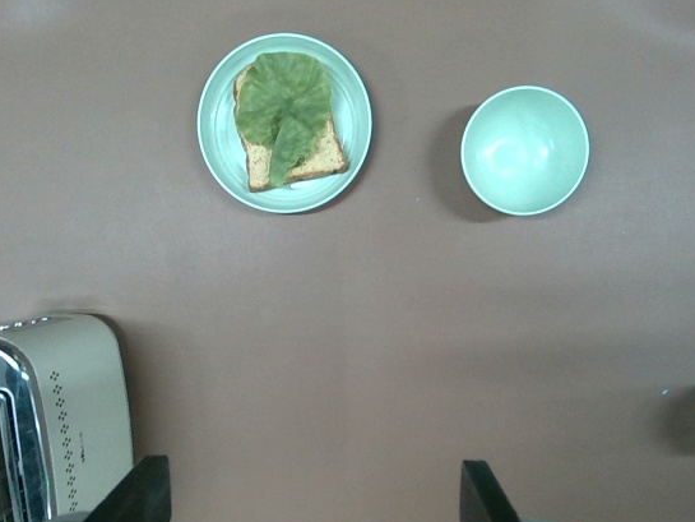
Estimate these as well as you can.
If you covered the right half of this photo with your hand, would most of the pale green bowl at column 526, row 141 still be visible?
No.
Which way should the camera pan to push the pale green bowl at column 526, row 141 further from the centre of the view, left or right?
Left.
